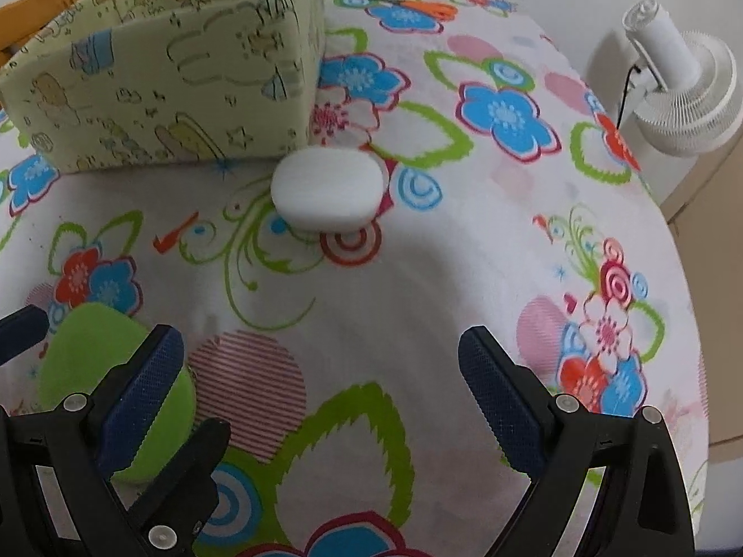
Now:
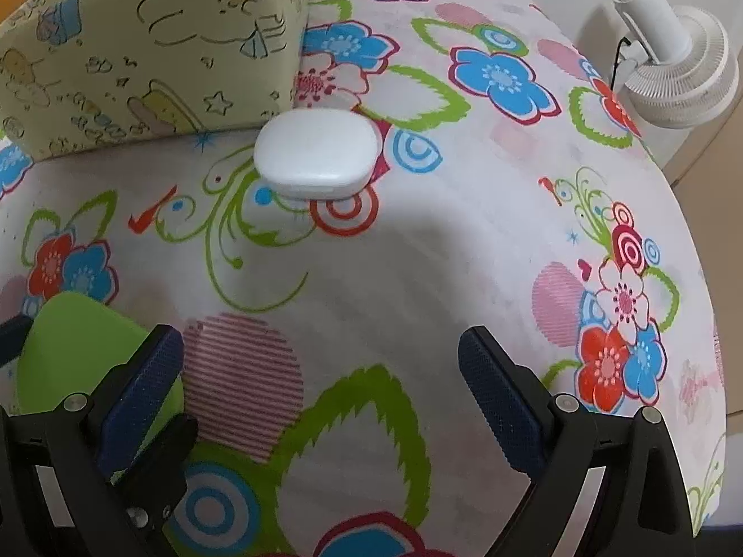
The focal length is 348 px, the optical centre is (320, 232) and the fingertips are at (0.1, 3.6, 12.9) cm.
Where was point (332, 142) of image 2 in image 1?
[342, 180]
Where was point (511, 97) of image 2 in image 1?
[513, 134]
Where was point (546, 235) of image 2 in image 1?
[535, 270]
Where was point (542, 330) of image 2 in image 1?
[524, 359]
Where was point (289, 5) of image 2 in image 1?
[308, 49]
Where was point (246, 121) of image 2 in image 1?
[264, 154]
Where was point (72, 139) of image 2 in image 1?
[99, 158]
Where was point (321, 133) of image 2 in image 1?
[332, 171]
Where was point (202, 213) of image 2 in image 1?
[222, 238]
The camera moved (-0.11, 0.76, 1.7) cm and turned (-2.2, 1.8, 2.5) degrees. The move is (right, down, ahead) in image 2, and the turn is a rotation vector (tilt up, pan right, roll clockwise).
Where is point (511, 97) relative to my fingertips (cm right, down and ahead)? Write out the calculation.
Match in image 1: (513, 134)
Lens distortion: too large to triangulate
Depth ≈ 18.5 cm
Right of the camera ≈ 12.1 cm
Down from the camera ≈ -8.6 cm
From the fingertips = (right, down, depth) - fingertips = (12.1, -8.6, 18.5) - (0.1, 3.6, 12.9) = (12.0, -12.2, 5.6) cm
Between the fingers? no
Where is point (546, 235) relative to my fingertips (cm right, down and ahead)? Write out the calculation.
Match in image 1: (535, 270)
Lens distortion: too large to triangulate
Depth ≈ 13.7 cm
Right of the camera ≈ 10.5 cm
Down from the camera ≈ 0.1 cm
From the fingertips = (right, down, depth) - fingertips = (10.5, 0.1, 13.7) - (0.1, 3.6, 12.9) = (10.4, -3.5, 0.8) cm
Between the fingers? no
